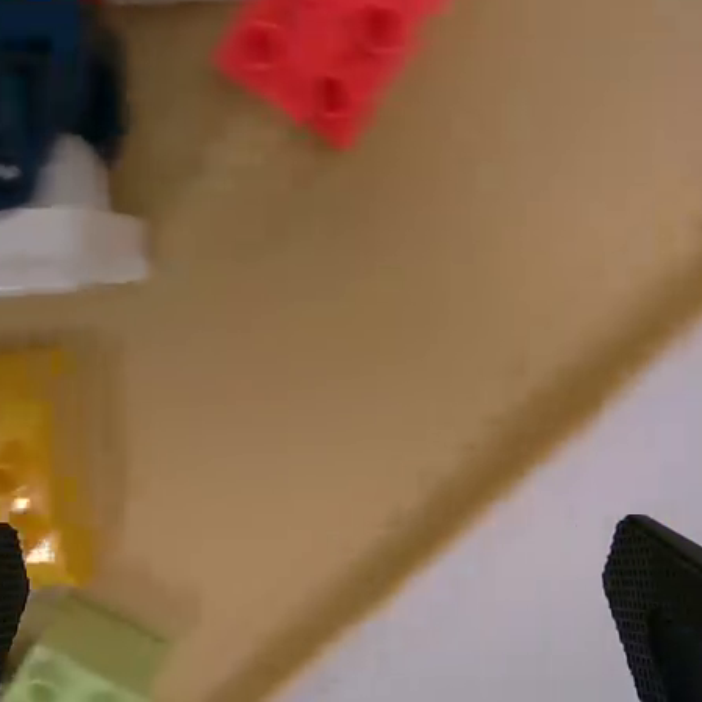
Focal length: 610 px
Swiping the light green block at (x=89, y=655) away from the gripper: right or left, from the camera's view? left
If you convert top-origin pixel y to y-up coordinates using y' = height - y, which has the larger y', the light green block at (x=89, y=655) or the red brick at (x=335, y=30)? the red brick
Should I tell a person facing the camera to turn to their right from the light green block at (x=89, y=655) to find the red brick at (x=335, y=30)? no
